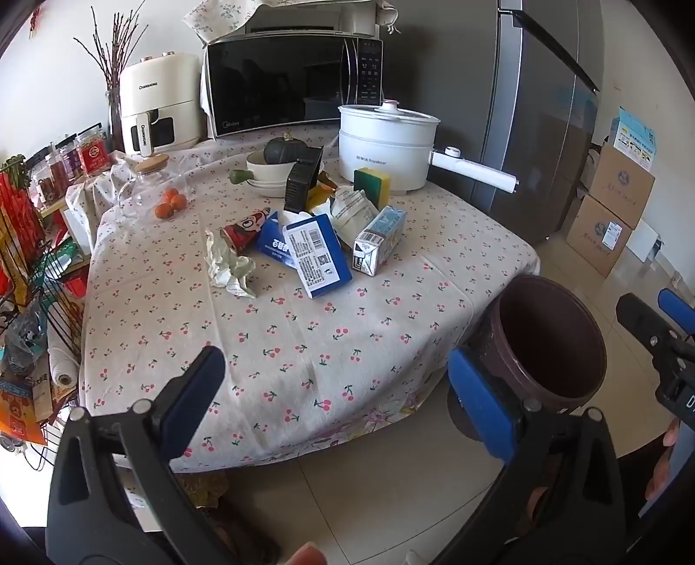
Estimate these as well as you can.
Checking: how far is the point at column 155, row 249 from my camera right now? about 40.4 centimetres
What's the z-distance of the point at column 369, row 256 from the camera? about 33.4 centimetres
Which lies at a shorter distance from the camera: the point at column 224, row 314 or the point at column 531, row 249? the point at column 224, row 314
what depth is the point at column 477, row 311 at about 32.0 centimetres
